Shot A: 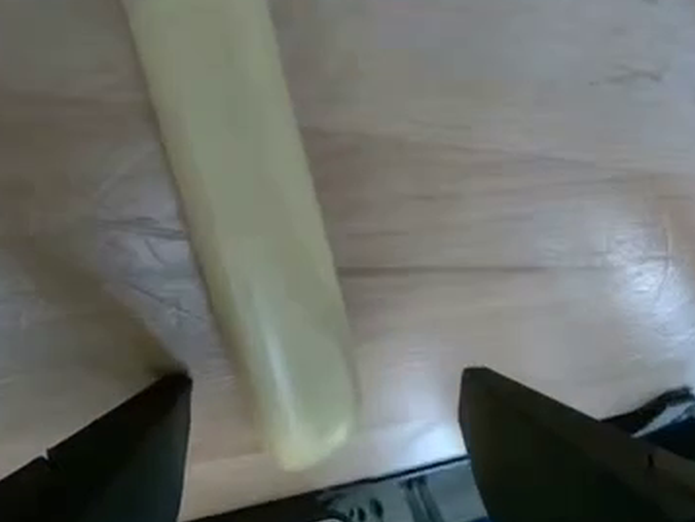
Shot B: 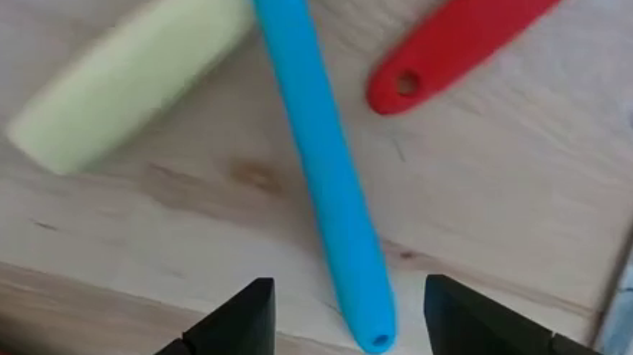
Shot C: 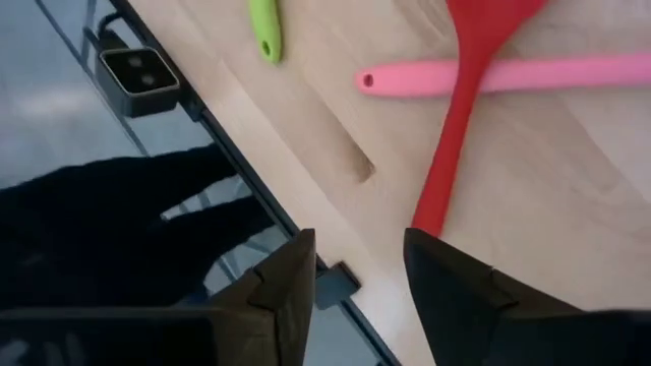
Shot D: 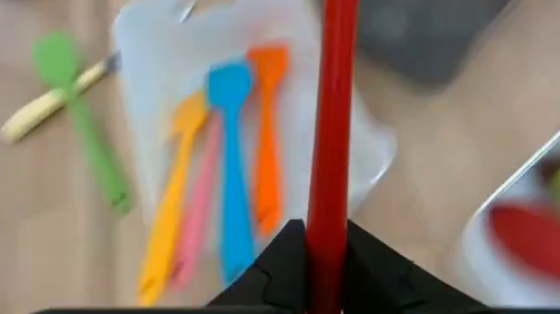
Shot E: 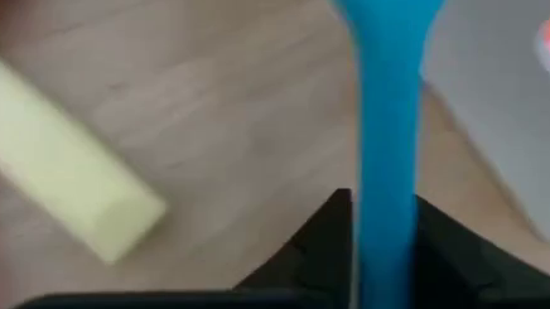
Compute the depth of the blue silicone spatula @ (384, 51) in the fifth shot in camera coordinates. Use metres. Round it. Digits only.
0.07
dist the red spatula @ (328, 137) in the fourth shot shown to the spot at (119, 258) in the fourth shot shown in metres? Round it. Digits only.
0.25
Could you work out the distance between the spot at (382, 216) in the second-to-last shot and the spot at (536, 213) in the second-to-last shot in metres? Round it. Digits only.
0.09
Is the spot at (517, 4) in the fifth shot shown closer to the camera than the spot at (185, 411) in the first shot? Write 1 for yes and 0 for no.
1
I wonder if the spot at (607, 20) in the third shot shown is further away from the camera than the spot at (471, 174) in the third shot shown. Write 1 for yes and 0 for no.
0
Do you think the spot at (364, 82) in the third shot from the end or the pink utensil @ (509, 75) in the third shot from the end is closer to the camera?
pink utensil @ (509, 75) in the third shot from the end
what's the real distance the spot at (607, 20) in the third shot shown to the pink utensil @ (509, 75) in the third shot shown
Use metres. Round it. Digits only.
0.03
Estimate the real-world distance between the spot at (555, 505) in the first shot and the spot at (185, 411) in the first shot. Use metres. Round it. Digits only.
0.06
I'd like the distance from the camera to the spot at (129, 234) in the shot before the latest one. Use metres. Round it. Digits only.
0.28
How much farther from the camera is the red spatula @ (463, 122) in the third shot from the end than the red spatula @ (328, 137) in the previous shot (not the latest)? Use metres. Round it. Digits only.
0.07
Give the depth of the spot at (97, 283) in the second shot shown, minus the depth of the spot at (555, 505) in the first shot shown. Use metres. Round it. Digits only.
0.06
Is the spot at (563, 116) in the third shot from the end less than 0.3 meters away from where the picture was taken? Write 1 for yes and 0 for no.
1
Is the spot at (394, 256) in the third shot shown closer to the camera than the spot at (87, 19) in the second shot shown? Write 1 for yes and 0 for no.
0
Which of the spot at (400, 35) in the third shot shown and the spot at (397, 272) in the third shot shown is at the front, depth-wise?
spot at (400, 35) in the third shot shown
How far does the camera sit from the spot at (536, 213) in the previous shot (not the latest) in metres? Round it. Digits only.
0.22
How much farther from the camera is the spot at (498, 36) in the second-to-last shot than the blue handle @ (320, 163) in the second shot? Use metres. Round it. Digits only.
0.18
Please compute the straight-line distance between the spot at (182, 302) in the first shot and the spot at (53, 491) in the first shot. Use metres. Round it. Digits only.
0.04
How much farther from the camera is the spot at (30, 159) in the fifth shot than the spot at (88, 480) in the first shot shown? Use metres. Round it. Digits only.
0.03
